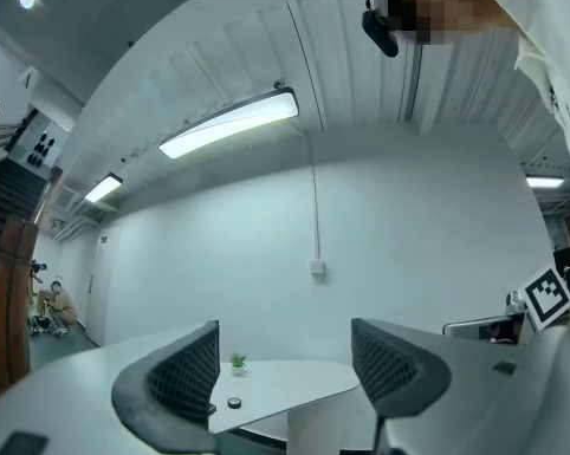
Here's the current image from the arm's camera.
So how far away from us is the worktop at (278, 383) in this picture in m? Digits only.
0.64
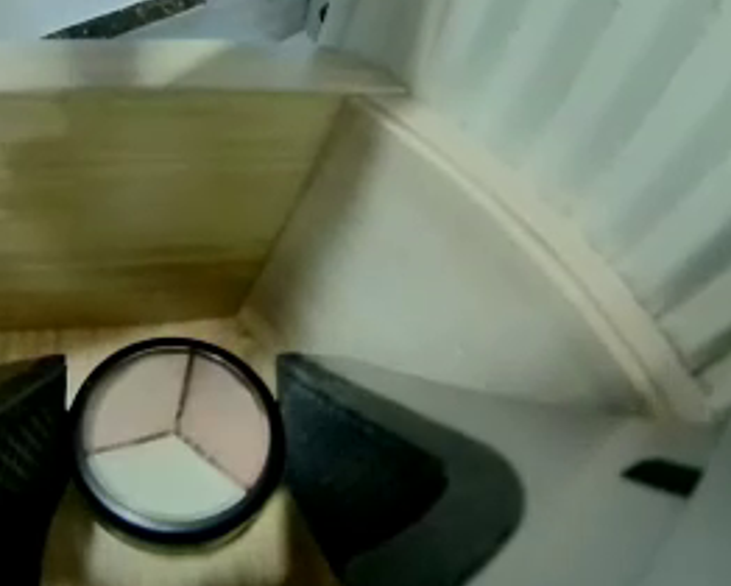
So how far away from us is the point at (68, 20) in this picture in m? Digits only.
0.65
